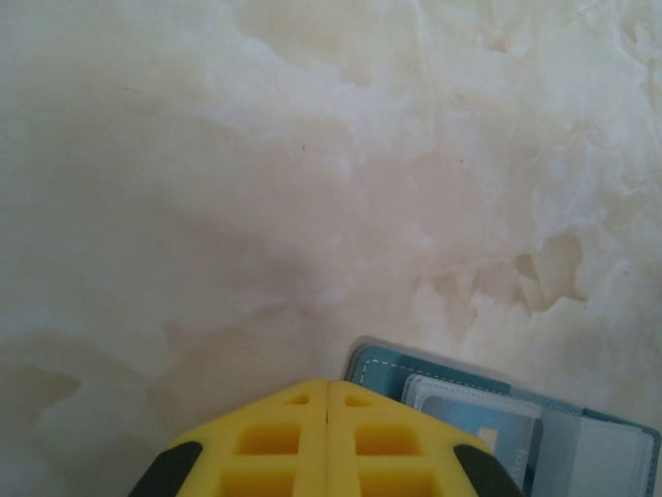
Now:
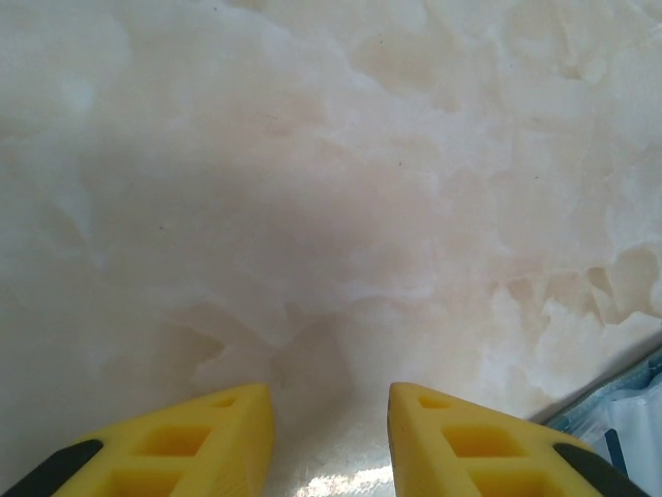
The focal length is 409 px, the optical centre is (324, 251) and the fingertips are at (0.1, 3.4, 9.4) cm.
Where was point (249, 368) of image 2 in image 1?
[117, 405]
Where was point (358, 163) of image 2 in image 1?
[250, 148]
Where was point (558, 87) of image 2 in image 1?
[482, 60]
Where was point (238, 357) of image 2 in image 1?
[101, 394]
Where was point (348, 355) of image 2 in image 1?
[245, 375]
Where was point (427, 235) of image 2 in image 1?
[339, 230]
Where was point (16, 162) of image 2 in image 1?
out of view
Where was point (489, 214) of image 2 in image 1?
[410, 203]
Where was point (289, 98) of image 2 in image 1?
[156, 67]
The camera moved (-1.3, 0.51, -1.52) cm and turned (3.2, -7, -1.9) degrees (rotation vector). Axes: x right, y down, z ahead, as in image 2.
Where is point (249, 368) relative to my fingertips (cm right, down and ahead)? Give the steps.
Same point in image 1: (117, 405)
Lens distortion: small
Corrected for the turn = (117, 405) rotated by (-3.2, 7, 1.9) degrees = (168, 417)
Shift in x = 168 - 249 = -81 px
Pixels from centre = 168 - 324 = -156 px
Depth = (focal length * move right - pixels from centre * move ahead) / shift = (409 * (-1.3) - (-156) * (-1.52)) / (-81) = (-531.7 - 237.12) / (-81) = -768.82 / (-81) = 9.5 cm
Right of the camera = (x - centre x) * depth / focal length = (249 - 324) * 9.5 / 409 = -1.7 cm
Down from the camera = (y - centre y) * depth / focal length = (368 - 251) * 9.5 / 409 = 2.7 cm
Offset = (right, down, depth) - fingertips = (-1.7, 2.7, 9.5) - (0.1, 3.4, 9.4) = (-1.8, -0.7, 0.1) cm
Would closing now pinch that exact spot? yes
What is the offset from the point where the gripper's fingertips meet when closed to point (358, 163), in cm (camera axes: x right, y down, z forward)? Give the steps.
Same point in image 1: (250, 148)
Lens distortion: small
Corrected for the turn = (250, 148) rotated by (-3.2, 7, 1.9) degrees = (304, 172)
Shift in x = 304 - 358 = -54 px
Pixels from centre = 304 - 324 = -20 px
Depth = (focal length * move right - pixels from centre * move ahead) / shift = (409 * (-1.3) - (-20) * (-1.52)) / (-54) = (-531.7 - 30.4) / (-54) = -562.1 / (-54) = 10.4 cm
Right of the camera = (x - centre x) * depth / focal length = (358 - 324) * 10.4 / 409 = 0.9 cm
Down from the camera = (y - centre y) * depth / focal length = (163 - 251) * 10.4 / 409 = -2.2 cm
Offset = (right, down, depth) - fingertips = (0.9, -2.2, 10.4) - (0.1, 3.4, 9.4) = (0.8, -5.6, 1.0) cm
Would closing now pinch that exact spot? no
